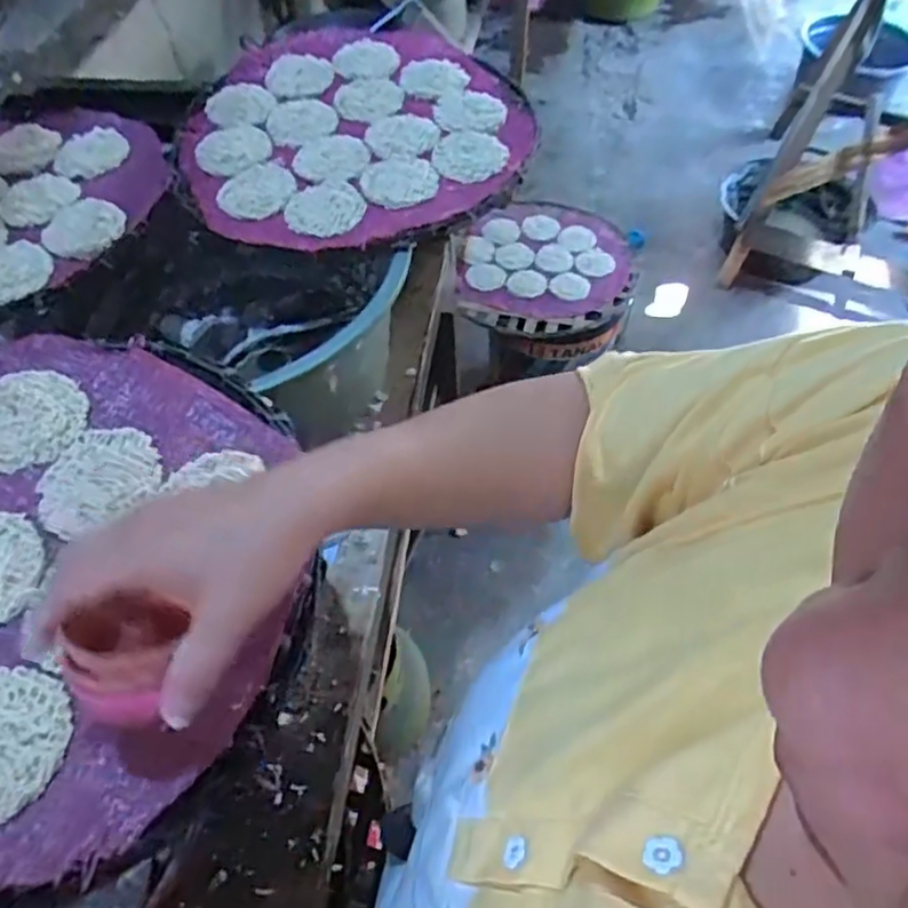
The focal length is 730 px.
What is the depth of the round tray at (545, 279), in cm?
152.5
